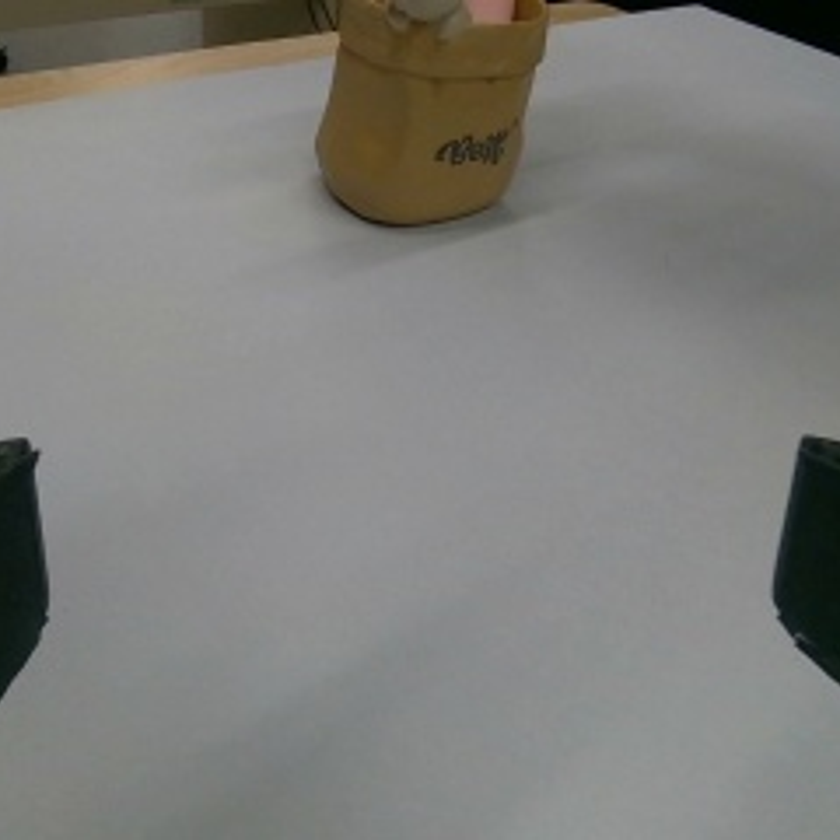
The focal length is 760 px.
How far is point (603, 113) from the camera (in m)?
0.420
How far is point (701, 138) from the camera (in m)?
0.406
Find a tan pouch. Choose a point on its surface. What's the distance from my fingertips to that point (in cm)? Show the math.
Where the fingertips would meet: at (394, 470), depth ≈ 11.4 cm
Tan pouch: at (428, 96), depth ≈ 27.2 cm
Forward = object depth − fingertip depth = 27.2 − 11.4 = 15.8 cm
Right of the fingertips ≈ 2.6 cm
Down from the fingertips ≈ -12.4 cm
Straight-line distance = √(forward² + right² + down²) = √(15.8² + 2.6² + (-12.4)²) = 20.3 cm
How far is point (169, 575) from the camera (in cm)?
18.0
